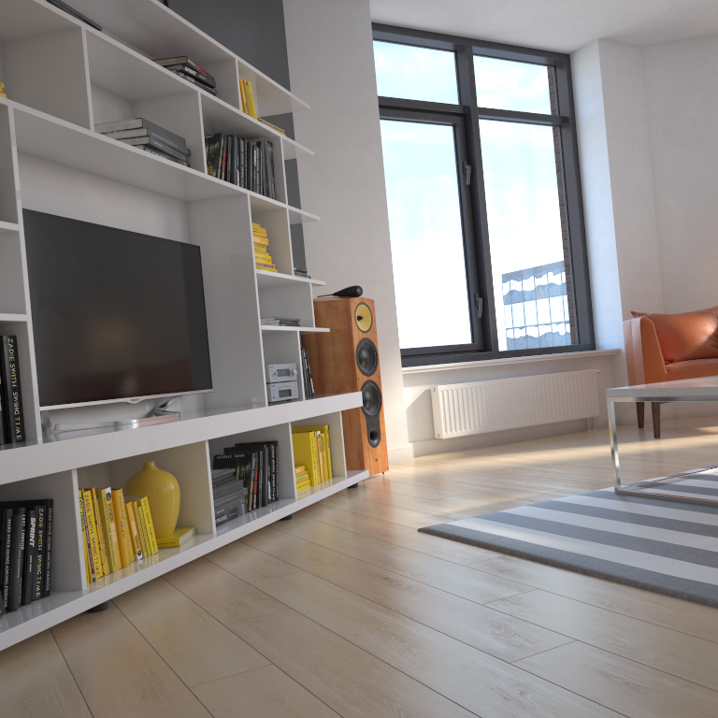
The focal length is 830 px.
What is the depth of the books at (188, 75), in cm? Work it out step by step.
Edge pixels: (168, 66), (215, 88)
Actual size: about 21.8 cm
Size in the image = sqrt((215 - 168)^2 + (88 - 66)^2) = 52 px
Depth = focal length * actual size / size in the image = 830 * 21.8 / 52 = 348.0 cm
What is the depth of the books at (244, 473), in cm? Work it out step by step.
Edge pixels: (247, 448), (247, 511)
Actual size: about 26.5 cm
Size in the image = 511 - 448 = 63 px
Depth = focal length * actual size / size in the image = 830 * 26.5 / 63 = 349.1 cm
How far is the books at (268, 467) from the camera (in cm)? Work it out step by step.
Edge pixels: (267, 441), (268, 501)
Actual size: about 26.3 cm
Size in the image = sqrt((268 - 267)^2 + (501 - 441)^2) = 60 px
Depth = focal length * actual size / size in the image = 830 * 26.3 / 60 = 363.8 cm
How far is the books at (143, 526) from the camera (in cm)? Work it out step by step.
Edge pixels: (135, 496), (154, 554)
Actual size: about 19.7 cm
Size in the image = sqrt((154 - 135)^2 + (554 - 496)^2) = 61 px
Depth = focal length * actual size / size in the image = 830 * 19.7 / 61 = 268.0 cm
